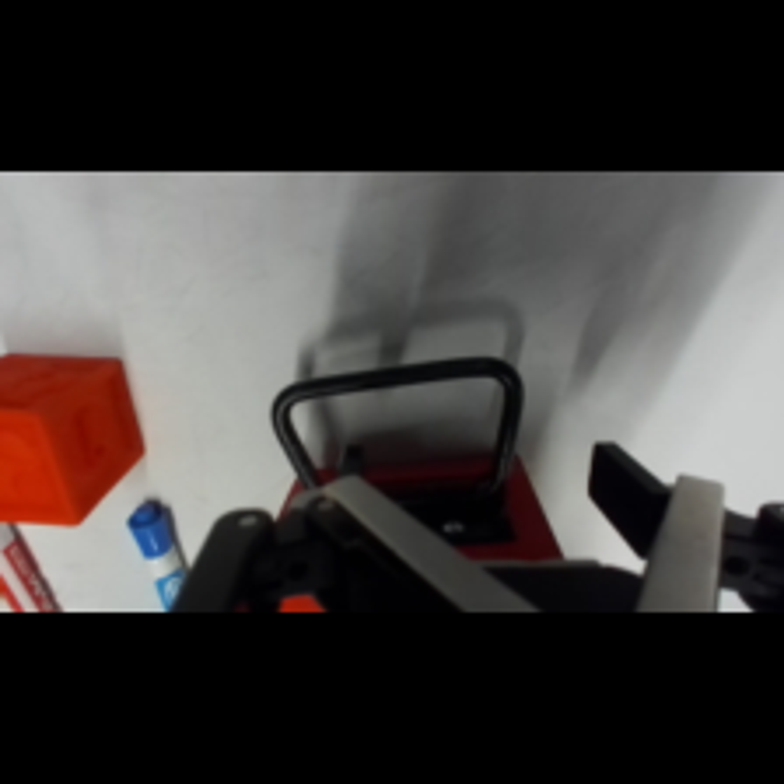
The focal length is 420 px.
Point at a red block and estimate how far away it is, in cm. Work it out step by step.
Position in the image: (68, 428)
Edge pixels: (71, 358), (71, 523)
Apparent span = 523 - 358 = 165 px
Real span: about 7.4 cm
Distance from the camera = focal length * real span / apparent span = 420 * 7.4 / 165 = 18.8 cm
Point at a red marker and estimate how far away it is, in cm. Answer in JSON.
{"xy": [26, 589], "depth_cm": 26.1}
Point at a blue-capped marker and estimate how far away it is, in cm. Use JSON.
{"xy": [152, 526], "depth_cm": 23.3}
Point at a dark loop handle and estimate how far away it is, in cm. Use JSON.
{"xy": [498, 372], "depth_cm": 16.1}
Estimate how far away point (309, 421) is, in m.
0.216
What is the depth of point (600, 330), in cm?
19.2
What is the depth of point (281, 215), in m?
0.173
